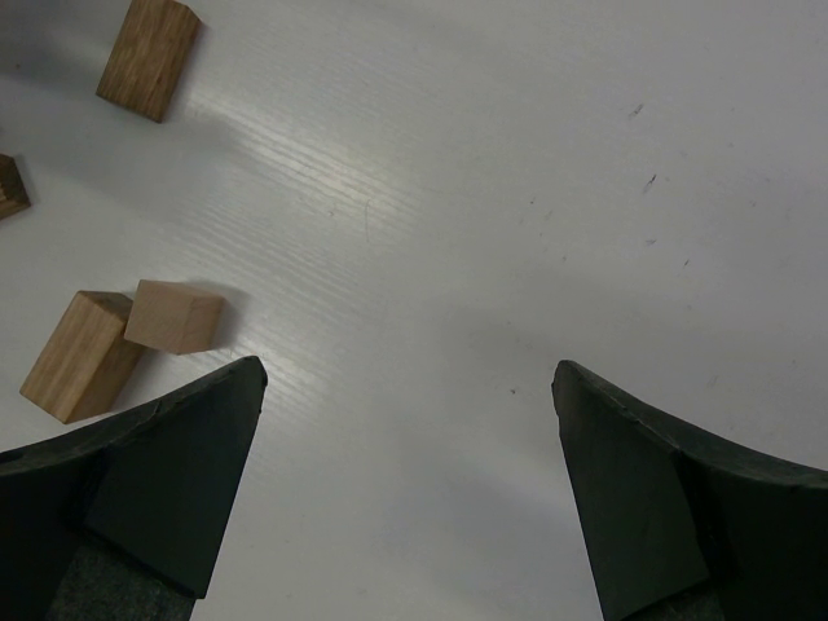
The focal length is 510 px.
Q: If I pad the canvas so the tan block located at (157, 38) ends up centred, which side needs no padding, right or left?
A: Right.
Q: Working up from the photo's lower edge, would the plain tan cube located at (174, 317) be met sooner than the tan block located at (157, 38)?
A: Yes.
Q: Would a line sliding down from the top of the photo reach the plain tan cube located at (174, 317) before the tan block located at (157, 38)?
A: No.
